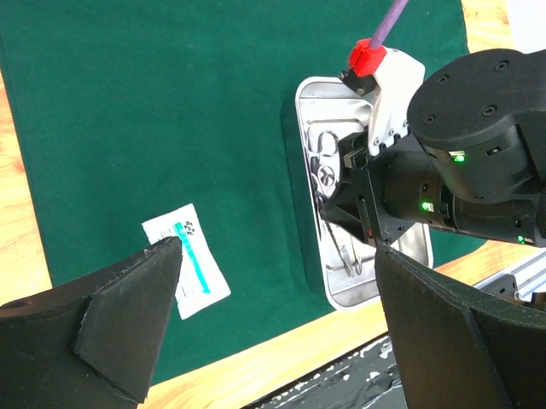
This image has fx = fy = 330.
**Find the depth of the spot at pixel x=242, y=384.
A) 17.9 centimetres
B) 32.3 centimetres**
B)

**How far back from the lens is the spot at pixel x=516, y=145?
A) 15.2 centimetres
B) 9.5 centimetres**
A)

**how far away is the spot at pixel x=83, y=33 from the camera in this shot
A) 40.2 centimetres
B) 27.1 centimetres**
B)

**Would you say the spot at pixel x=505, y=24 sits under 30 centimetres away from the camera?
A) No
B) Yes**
A)

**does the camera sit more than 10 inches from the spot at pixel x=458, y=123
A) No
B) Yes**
A)

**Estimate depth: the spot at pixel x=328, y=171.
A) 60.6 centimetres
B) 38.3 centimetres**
B)

